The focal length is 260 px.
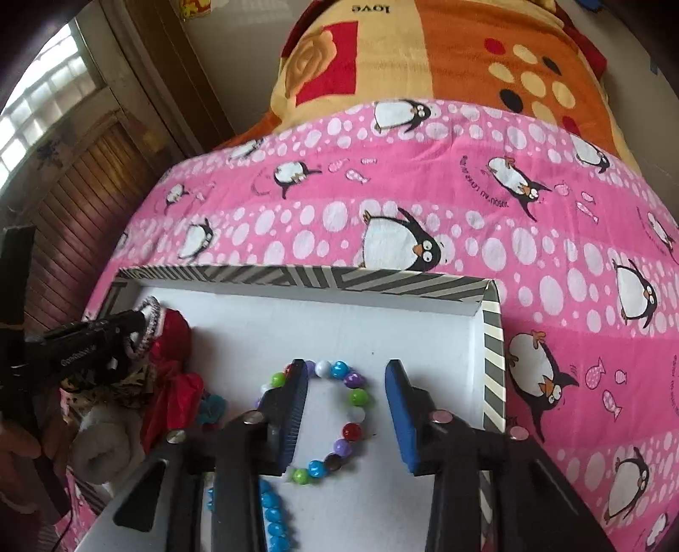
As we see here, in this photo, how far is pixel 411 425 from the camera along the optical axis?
7.5cm

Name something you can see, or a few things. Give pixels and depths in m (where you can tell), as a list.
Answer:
- red bow [174, 336]: 0.148 m
- orange blanket [467, 51]
- blue bead bracelet [272, 514]
- white fluffy band [102, 446]
- multicoloured bead bracelet [357, 397]

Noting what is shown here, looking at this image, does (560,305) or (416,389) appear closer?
(416,389)

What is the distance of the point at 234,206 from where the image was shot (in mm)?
226

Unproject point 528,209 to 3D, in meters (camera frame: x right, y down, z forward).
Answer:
(0.133, -0.066, 0.143)

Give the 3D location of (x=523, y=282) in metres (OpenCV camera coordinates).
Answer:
(0.111, -0.012, 0.133)

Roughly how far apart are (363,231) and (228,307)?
0.109m

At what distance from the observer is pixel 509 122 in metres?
0.155

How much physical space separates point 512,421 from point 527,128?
232mm

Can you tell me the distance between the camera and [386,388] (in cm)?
11.5

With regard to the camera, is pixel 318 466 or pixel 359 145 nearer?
pixel 318 466

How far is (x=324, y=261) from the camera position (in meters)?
0.173

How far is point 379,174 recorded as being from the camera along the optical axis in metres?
0.183

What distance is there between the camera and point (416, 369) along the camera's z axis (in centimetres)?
13.1

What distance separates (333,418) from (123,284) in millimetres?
257

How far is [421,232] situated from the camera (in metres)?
0.159

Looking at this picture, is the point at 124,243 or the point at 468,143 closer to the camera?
the point at 468,143

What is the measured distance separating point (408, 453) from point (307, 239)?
5.93 inches
